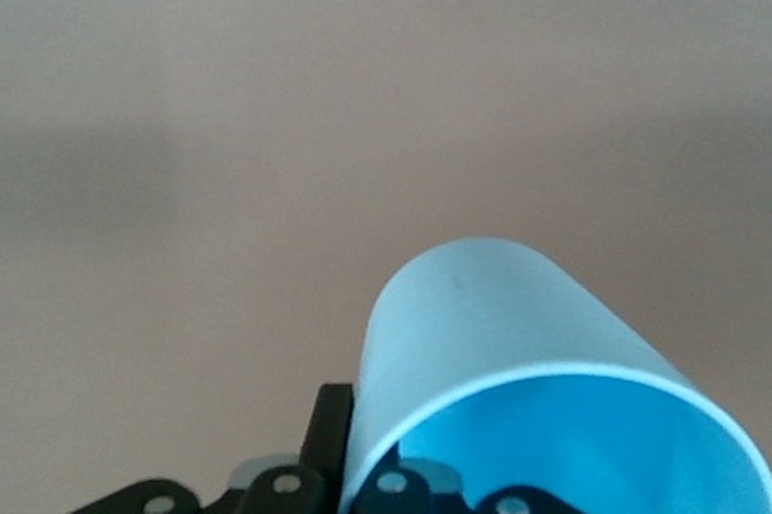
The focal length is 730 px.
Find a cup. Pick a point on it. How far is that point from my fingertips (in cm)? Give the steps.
Where the fingertips would meet: pixel (357, 453), depth ≈ 16.4 cm
Cup: pixel (499, 375), depth ≈ 11.4 cm
Ahead = object depth - fingertip depth = 11.4 - 16.4 = -5.0 cm
Right of the fingertips ≈ 2.5 cm
Down from the fingertips ≈ -3.1 cm
Total distance = √(ahead² + right² + down²) = √((-5.0)² + 2.5² + (-3.1)²) = 6.4 cm
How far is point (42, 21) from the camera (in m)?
0.42
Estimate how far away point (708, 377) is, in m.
0.52
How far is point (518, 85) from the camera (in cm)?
44.1
